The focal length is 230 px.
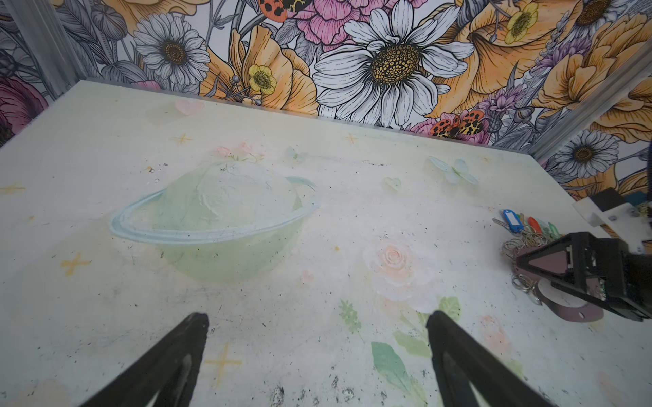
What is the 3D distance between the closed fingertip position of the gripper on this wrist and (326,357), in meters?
0.18

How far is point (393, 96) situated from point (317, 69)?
0.644 feet

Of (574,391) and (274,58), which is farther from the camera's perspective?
(274,58)

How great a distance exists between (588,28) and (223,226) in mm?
808

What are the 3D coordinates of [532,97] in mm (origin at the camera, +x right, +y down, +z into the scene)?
(552, -236, 587)

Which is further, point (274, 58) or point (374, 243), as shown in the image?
point (274, 58)

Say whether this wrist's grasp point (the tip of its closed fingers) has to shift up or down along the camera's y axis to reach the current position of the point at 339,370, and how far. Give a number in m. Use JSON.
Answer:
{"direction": "down", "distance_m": 0.118}

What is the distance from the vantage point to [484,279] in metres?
0.35

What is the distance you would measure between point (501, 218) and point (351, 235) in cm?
33.5

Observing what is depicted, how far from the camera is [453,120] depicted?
61.6 cm

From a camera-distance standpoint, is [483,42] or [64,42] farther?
[483,42]

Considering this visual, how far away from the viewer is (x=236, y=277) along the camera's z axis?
27.0cm

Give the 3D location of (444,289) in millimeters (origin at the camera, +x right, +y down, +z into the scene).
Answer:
(179, 125, 325)

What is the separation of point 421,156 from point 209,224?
1.512 feet

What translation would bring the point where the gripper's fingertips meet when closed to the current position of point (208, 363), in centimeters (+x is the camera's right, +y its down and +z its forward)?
(-10.2, 9.7, 12.1)

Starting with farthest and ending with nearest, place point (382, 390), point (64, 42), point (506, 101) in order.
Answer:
point (506, 101), point (64, 42), point (382, 390)

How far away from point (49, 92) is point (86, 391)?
19.95 inches

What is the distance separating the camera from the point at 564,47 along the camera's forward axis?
0.51 metres

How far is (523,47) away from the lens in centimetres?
49.5

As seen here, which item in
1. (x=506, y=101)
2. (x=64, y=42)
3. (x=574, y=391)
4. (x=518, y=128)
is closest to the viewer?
(x=574, y=391)

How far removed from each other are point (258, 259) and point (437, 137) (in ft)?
1.97

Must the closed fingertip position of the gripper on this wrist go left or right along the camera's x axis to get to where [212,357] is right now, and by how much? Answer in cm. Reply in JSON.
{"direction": "left", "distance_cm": 10.0}

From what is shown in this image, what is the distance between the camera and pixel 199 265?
269 millimetres

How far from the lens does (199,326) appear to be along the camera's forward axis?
0.297 ft

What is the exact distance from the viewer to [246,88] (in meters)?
0.51

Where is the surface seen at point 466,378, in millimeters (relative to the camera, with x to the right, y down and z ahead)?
(49, 57, 76)

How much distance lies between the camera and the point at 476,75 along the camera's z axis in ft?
1.74
